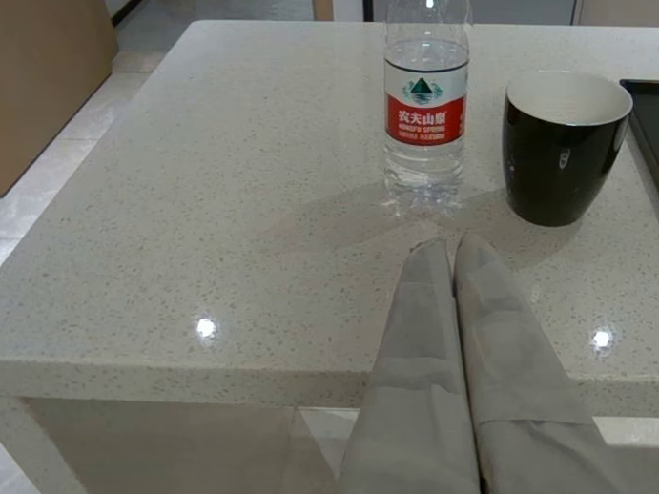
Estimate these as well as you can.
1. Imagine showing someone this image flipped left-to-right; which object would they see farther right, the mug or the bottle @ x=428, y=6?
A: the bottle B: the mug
A: the bottle
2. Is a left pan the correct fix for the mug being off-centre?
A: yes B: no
B: no
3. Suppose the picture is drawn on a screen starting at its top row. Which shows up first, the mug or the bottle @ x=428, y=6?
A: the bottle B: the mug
A: the bottle
